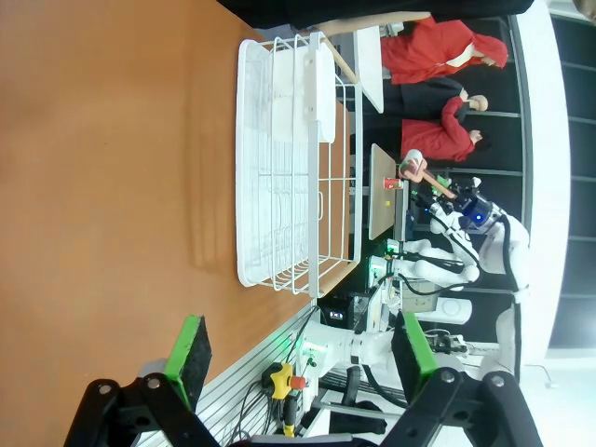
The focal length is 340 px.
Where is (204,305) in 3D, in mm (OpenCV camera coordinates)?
(-137, 114, 476)

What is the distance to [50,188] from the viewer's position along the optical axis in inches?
9.63

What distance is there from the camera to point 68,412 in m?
0.251

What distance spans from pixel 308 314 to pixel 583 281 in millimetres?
3748

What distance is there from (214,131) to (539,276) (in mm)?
3829

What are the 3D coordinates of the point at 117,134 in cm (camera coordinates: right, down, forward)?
(-19.0, -9.9, 31.2)

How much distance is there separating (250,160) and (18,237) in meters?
0.405

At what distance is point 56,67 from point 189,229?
26.9 cm

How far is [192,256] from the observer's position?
0.447 m

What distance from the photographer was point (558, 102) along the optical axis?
271.4 centimetres

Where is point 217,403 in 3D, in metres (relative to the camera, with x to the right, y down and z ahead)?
(-0.169, 0.370, 0.634)

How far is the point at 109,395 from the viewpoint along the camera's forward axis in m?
0.102

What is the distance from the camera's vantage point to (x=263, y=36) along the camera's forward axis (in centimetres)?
57.1

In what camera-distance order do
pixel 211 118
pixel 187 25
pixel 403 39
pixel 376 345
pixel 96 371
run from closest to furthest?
1. pixel 96 371
2. pixel 187 25
3. pixel 211 118
4. pixel 376 345
5. pixel 403 39

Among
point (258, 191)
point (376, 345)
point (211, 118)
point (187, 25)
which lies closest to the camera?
point (187, 25)

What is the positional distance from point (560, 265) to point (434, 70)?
2.662 meters

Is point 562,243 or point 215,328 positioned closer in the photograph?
point 215,328

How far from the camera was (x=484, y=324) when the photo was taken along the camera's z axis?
346.1 centimetres

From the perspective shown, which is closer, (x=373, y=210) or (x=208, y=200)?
(x=208, y=200)

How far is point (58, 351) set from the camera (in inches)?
9.87

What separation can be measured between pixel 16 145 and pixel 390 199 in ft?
8.761

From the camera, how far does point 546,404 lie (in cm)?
245.7

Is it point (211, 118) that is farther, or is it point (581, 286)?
point (581, 286)
